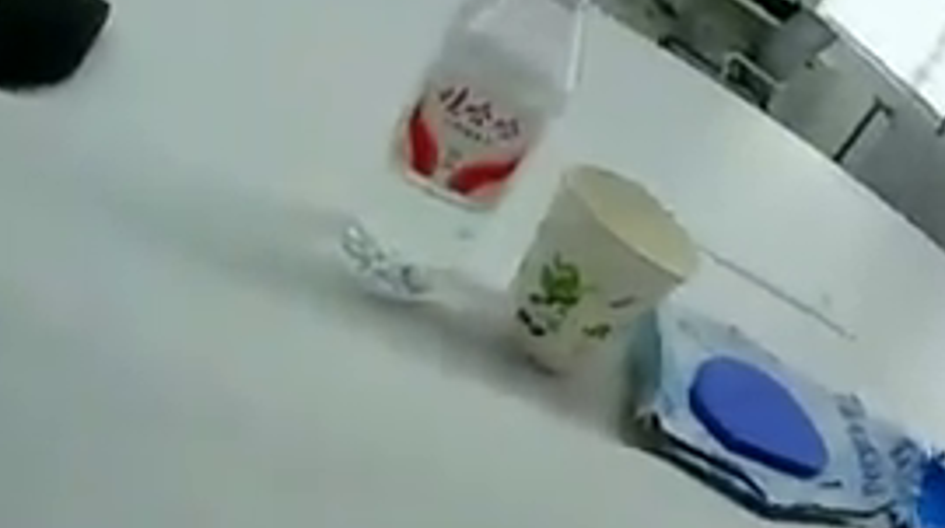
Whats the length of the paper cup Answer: Maybe 3.6 inches.
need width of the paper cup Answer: 2.3 inches, roughly.
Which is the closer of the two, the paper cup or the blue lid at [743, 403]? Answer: Should be the paper cup.
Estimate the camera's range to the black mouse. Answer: 12.5 inches, roughly.
